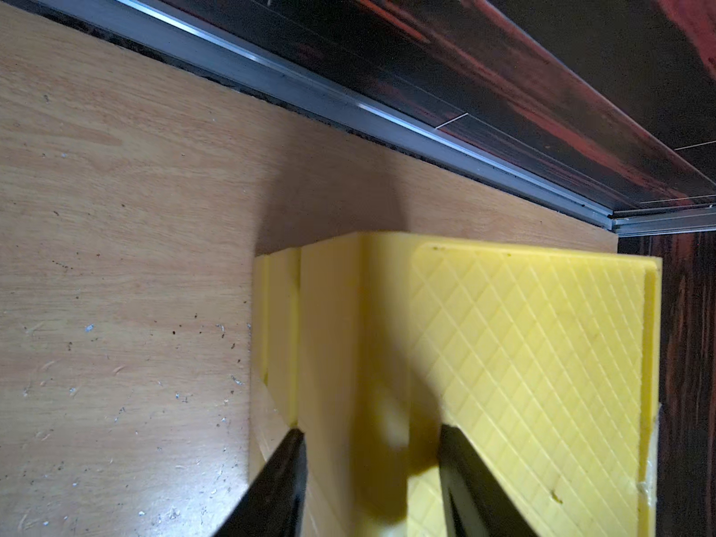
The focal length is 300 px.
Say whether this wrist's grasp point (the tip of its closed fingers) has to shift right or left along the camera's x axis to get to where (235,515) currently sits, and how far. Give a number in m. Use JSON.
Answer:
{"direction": "left", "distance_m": 0.028}

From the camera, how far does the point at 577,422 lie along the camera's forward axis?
0.12m

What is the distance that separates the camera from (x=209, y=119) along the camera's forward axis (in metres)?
0.26

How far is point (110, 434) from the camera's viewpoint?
23.0 cm

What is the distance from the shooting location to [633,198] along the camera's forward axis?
502mm

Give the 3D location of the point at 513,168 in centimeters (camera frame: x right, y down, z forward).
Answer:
(23.3, -14.0, 44.4)

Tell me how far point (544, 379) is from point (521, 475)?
0.03m

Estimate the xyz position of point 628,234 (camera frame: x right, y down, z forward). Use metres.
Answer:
(0.551, -0.066, 0.594)

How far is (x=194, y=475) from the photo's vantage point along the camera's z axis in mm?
256

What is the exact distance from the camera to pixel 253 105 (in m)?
0.28

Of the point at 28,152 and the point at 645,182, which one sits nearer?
the point at 28,152

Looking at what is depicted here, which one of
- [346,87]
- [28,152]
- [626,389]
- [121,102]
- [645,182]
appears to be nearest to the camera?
[626,389]

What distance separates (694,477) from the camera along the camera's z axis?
48.9cm

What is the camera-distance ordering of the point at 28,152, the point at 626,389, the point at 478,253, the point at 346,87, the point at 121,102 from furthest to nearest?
the point at 346,87, the point at 121,102, the point at 28,152, the point at 626,389, the point at 478,253

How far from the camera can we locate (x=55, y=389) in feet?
0.71

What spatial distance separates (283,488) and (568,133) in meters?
0.42

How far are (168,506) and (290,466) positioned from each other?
0.26 metres

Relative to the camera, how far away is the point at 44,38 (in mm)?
215

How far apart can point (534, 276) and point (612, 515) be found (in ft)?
0.41

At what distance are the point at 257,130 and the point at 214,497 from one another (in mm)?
305

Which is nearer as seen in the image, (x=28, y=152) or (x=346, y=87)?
(x=28, y=152)

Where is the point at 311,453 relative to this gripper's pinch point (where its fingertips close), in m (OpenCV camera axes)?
(-0.018, 0.005, 0.004)

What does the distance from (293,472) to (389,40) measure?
0.918 ft

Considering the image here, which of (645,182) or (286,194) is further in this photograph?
(645,182)

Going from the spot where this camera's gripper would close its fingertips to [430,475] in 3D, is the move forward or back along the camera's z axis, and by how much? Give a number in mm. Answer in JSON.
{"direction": "back", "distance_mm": 23}

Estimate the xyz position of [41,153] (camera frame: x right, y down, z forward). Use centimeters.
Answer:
(-21.6, -7.4, 21.5)

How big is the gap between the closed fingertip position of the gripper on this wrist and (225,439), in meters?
0.23
